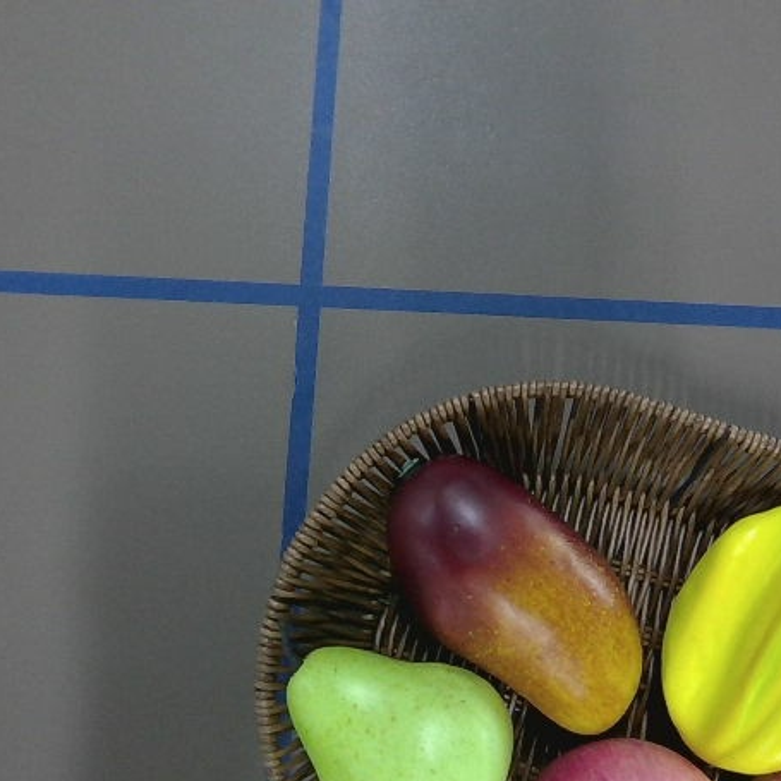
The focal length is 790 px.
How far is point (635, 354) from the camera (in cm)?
36.1
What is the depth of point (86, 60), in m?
0.368
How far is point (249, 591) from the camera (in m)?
0.350
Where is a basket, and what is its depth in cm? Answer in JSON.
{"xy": [647, 476], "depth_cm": 33.5}
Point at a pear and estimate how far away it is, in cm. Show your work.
Position in the image: (407, 742)
Endpoints: (299, 735), (512, 735)
Size in pixels = 512 - 299 = 213 px
True size: about 7.7 cm
Distance from the camera = focal length * true size / size in pixels = 790 * 7.7 / 213 = 28.6 cm
